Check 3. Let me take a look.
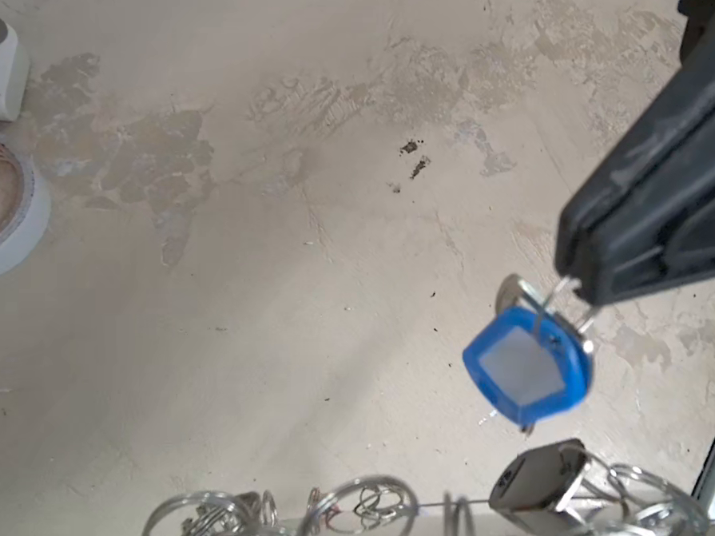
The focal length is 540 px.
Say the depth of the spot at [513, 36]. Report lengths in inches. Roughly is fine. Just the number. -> 19
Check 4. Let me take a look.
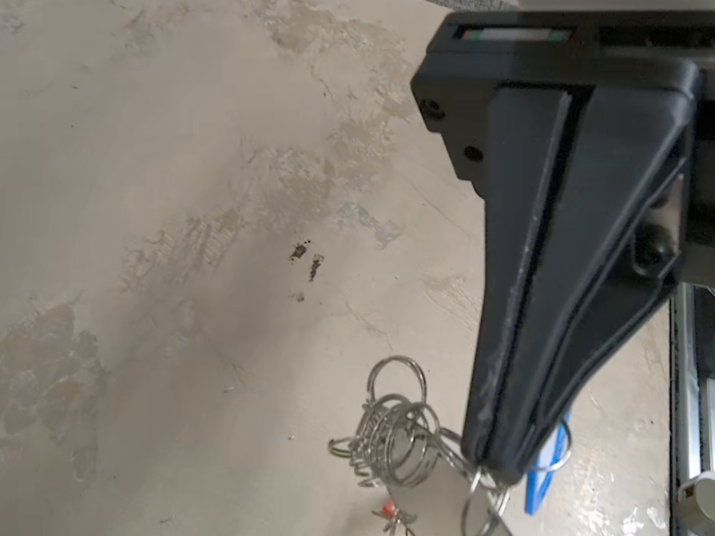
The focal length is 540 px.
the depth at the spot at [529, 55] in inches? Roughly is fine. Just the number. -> 5
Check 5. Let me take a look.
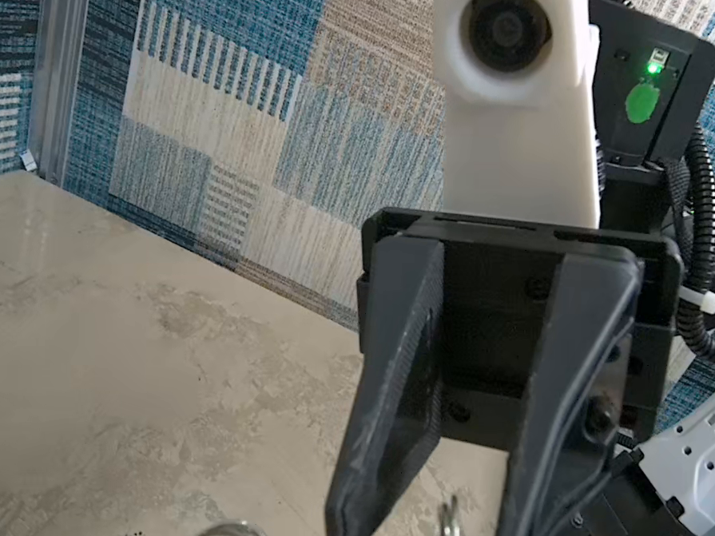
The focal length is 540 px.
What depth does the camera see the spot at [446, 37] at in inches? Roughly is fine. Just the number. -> 5
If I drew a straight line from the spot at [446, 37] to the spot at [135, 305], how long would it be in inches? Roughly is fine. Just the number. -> 22
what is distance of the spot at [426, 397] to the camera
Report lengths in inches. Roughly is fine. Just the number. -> 6
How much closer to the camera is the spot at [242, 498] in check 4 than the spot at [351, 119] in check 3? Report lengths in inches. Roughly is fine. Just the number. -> 3
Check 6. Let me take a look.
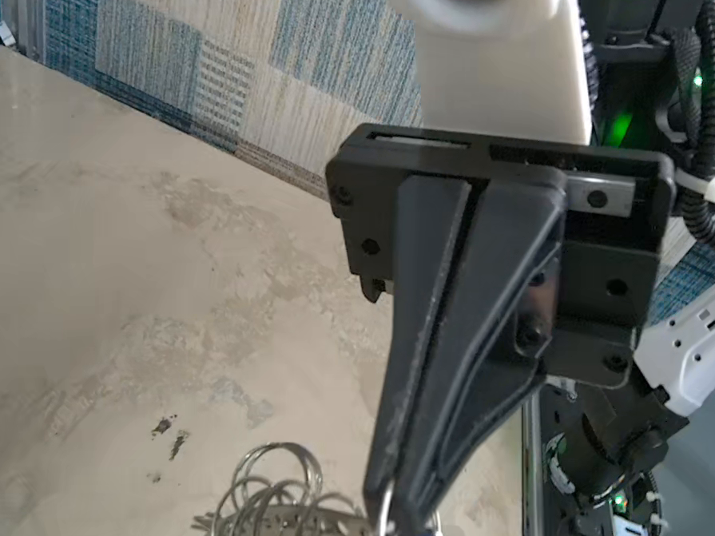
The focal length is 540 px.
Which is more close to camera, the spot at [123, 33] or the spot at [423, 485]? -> spot at [423, 485]
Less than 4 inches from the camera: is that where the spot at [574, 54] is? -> No
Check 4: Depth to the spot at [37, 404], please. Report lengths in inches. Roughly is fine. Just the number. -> 15
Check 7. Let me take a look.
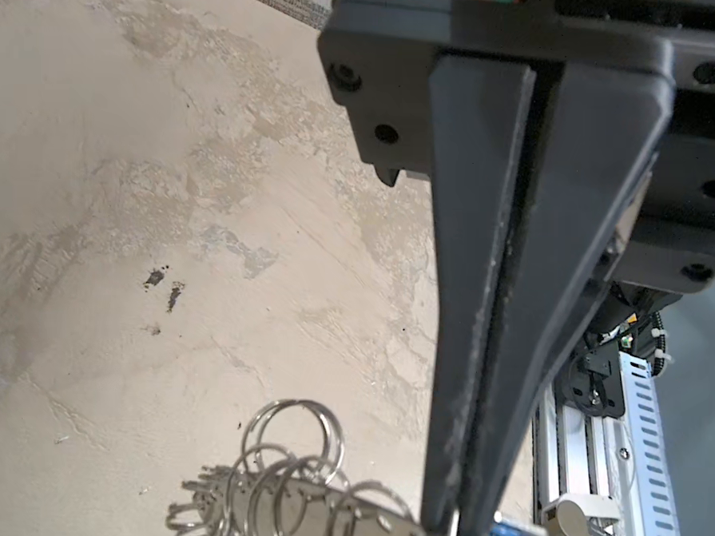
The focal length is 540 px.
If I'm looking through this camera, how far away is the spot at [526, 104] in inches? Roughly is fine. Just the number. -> 4
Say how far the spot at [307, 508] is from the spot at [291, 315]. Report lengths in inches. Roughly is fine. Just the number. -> 12
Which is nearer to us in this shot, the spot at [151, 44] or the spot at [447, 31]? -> spot at [447, 31]
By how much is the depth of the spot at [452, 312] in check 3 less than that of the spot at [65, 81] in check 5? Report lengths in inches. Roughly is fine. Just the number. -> 16
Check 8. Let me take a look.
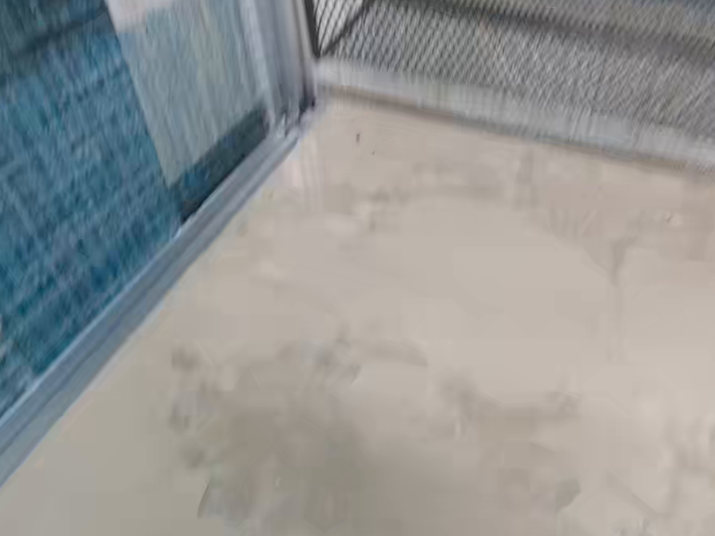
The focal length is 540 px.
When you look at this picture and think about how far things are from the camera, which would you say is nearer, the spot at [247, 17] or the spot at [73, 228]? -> spot at [73, 228]
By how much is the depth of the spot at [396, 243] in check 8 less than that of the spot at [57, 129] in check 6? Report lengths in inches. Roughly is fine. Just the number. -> 12
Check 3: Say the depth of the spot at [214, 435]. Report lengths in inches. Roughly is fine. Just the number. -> 13
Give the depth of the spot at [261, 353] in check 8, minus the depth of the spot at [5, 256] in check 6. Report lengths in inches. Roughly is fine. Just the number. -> -8
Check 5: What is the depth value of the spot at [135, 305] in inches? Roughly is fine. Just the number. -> 24
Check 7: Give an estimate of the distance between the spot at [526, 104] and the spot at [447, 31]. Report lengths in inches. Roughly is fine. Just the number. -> 1
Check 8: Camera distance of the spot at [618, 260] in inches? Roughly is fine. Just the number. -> 13
